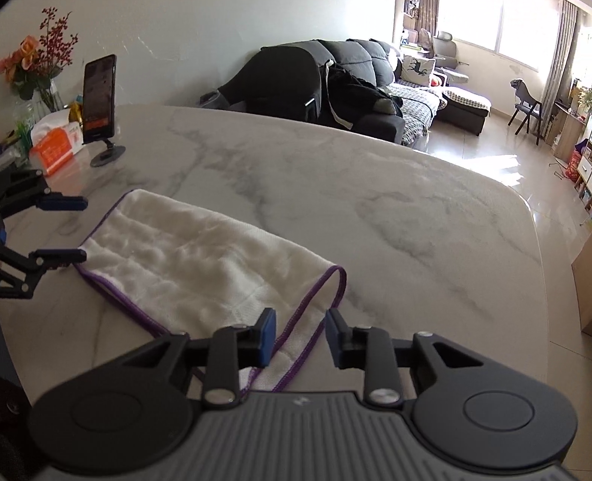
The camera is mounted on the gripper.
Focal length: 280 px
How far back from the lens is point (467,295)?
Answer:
That's 225 mm.
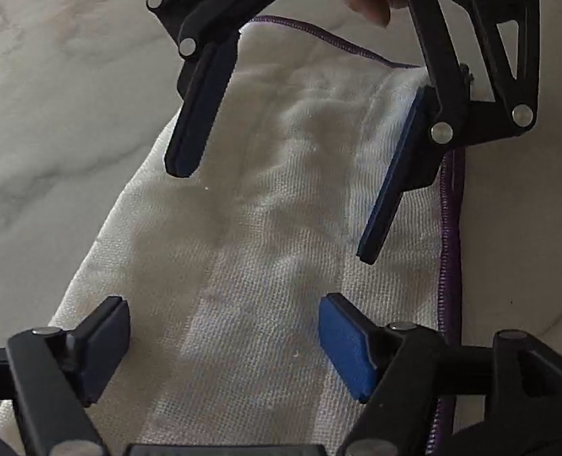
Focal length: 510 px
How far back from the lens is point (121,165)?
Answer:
That's 197 mm.
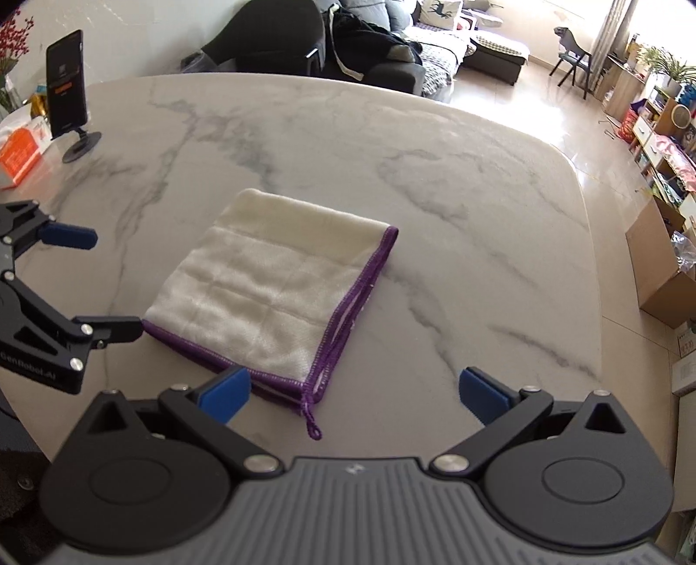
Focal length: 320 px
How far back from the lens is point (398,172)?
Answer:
That's 313 mm.
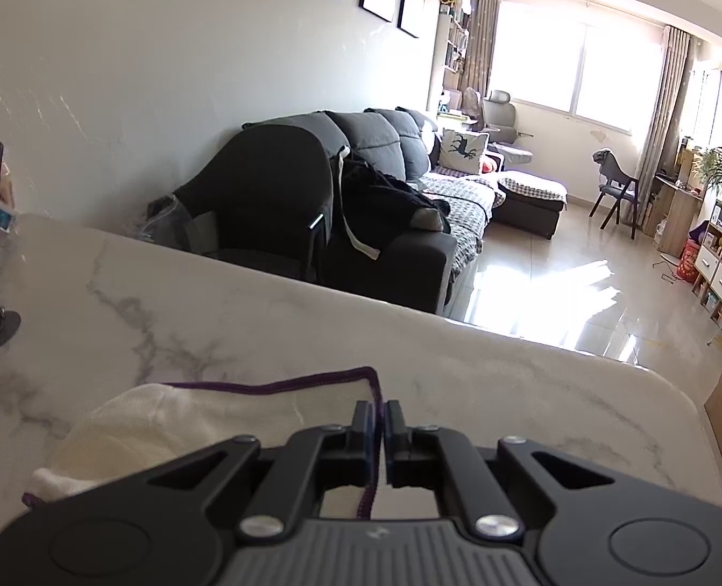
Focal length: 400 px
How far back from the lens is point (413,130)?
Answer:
That's 2648 mm.
